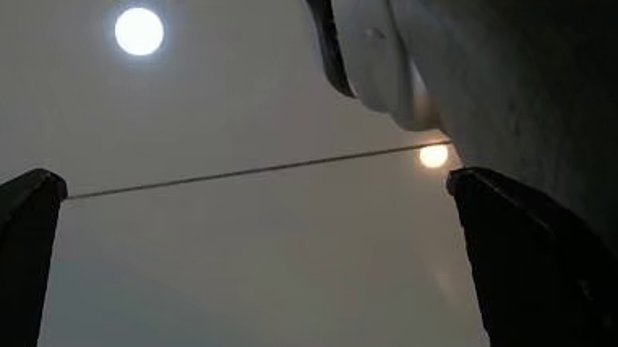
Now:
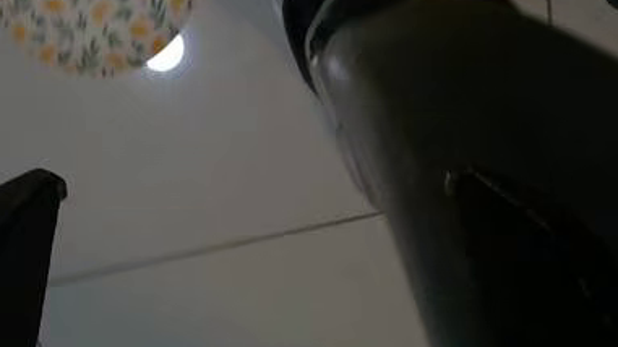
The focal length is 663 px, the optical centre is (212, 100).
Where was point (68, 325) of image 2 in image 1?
out of view
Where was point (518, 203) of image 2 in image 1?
on the gripper
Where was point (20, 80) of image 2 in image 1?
out of view
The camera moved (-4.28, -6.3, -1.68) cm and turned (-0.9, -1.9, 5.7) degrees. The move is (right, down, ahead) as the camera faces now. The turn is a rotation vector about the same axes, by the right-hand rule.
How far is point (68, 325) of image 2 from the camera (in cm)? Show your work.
Same point in image 1: out of view, so can't triangulate
Depth by eye ≈ 72.8 cm
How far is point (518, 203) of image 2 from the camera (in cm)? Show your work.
Same point in image 1: it moves with the camera, so can't triangulate
Depth by eye ≈ 9.1 cm
